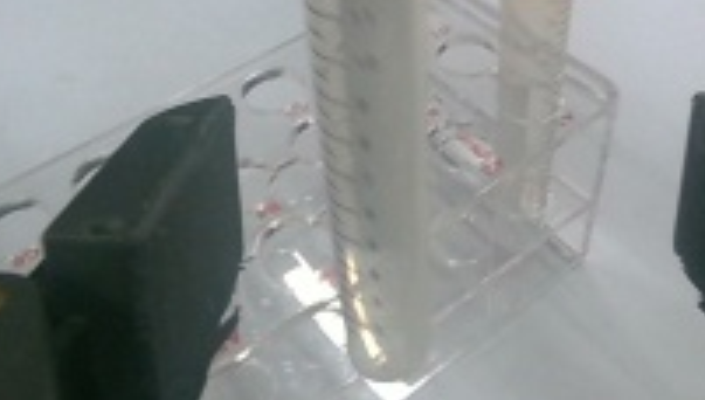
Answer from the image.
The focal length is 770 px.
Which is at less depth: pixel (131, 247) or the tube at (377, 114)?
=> Pixel (131, 247) is closest.
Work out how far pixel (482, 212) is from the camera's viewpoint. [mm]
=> 193 millimetres from the camera.
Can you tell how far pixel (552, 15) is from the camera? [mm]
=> 165 millimetres, roughly.
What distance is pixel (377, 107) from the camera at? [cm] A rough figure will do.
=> Pixel (377, 107) sits about 10 centimetres away.
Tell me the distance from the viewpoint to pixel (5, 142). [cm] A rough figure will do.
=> It's about 31 centimetres away.
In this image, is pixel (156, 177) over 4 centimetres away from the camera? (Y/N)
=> Y.
